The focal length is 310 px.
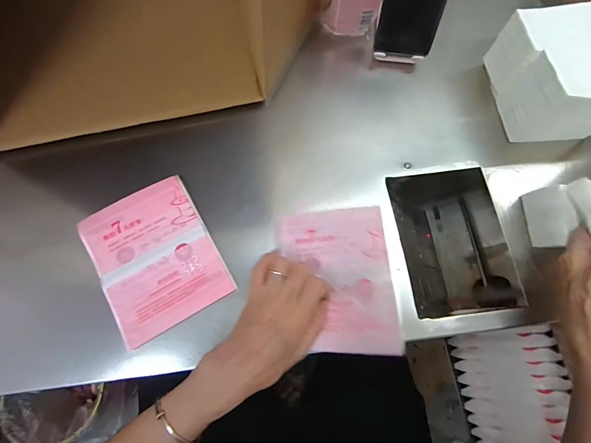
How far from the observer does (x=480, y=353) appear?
1.344 ft

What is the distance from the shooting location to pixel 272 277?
318 millimetres

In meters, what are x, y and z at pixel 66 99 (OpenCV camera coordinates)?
(-0.325, -0.173, 0.443)

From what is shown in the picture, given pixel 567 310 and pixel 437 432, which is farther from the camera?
pixel 437 432

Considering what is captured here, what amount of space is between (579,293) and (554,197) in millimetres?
111

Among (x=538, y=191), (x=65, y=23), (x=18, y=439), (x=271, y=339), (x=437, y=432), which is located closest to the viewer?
(x=271, y=339)

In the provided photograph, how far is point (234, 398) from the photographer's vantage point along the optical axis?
0.279m

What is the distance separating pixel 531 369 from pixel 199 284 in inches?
15.92

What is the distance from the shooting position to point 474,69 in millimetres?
441

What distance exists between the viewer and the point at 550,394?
0.358 metres

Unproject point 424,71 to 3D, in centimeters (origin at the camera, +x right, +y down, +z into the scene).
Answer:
(18.5, -21.6, 45.0)

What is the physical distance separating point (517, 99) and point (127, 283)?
50.8cm

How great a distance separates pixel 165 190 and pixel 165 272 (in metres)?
0.098

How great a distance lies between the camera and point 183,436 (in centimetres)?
28.2

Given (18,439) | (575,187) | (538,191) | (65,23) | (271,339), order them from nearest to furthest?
(271,339) < (575,187) < (538,191) < (65,23) < (18,439)

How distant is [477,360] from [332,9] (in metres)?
0.514

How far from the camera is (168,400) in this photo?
0.963 ft

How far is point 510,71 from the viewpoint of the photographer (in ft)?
1.284

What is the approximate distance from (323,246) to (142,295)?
0.204 m

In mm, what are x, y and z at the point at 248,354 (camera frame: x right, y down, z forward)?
(-43, 120, 282)

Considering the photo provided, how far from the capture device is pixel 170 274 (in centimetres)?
34.7

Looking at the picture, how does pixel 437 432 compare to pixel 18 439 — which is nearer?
pixel 18 439

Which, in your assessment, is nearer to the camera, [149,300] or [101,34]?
[149,300]
